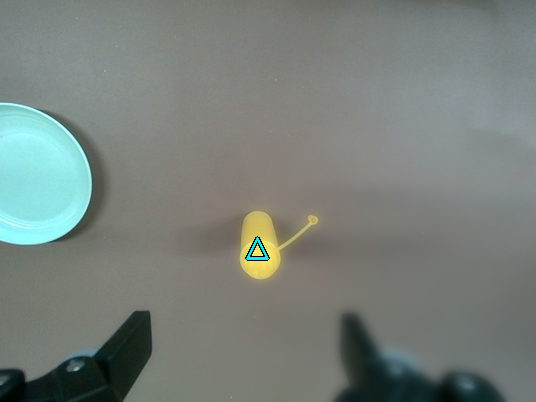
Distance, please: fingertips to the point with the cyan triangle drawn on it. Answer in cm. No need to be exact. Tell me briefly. Approximately 20 centimetres.
